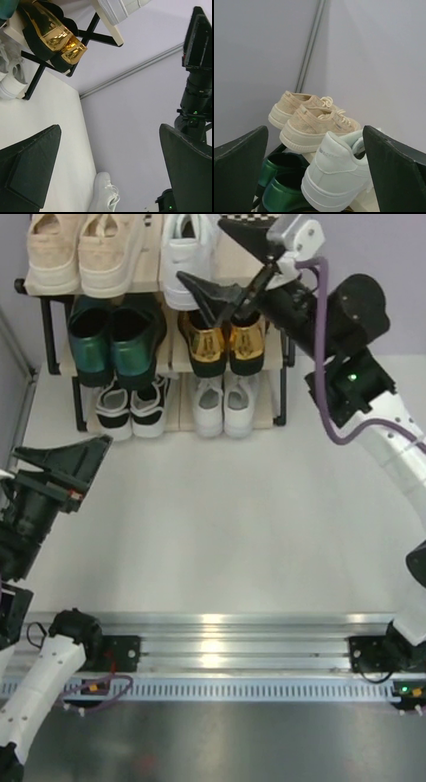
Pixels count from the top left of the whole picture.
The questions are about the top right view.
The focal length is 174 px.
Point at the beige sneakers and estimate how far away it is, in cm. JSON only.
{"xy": [310, 121], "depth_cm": 35.0}
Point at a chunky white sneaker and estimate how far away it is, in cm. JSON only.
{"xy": [337, 176], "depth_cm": 23.0}
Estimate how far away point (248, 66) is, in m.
0.625
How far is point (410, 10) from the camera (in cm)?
45.7
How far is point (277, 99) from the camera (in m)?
0.760
